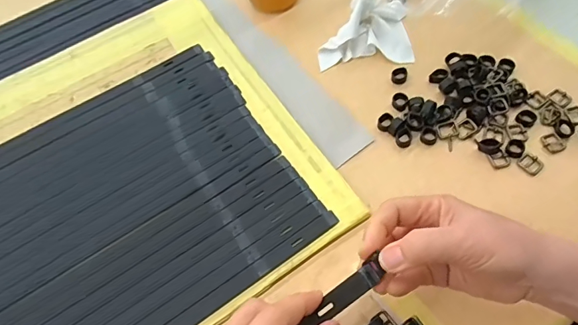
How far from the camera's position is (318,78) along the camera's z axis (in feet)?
1.64

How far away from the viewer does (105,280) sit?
406 millimetres

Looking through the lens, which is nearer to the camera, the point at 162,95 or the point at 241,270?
the point at 241,270

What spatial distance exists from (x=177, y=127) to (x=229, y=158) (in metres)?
0.07

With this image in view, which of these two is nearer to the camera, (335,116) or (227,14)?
(335,116)

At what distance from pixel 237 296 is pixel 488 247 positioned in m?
0.22

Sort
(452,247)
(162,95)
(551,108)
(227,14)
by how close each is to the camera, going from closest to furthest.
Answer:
(452,247), (551,108), (162,95), (227,14)

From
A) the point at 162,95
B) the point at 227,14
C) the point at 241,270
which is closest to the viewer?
the point at 241,270

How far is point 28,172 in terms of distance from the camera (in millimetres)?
476

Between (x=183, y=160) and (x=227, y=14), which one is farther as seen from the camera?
(x=227, y=14)

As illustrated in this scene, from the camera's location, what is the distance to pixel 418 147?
1.411ft

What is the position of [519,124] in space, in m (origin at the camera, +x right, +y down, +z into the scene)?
(0.246, -0.041, 0.424)

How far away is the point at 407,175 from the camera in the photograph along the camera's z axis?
41.5cm

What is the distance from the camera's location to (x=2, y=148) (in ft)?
1.64

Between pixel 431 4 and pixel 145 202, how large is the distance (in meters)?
0.38

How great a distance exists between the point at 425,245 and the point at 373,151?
0.594ft

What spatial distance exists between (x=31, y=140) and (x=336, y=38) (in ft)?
1.19

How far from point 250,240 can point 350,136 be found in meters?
0.15

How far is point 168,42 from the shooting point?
1.800 ft

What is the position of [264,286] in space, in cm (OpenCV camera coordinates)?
(-2.1, 11.1, 37.5)

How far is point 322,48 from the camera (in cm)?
51.0

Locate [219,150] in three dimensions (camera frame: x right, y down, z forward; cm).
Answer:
(-7.1, -1.2, 45.1)

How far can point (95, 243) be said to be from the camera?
427 millimetres
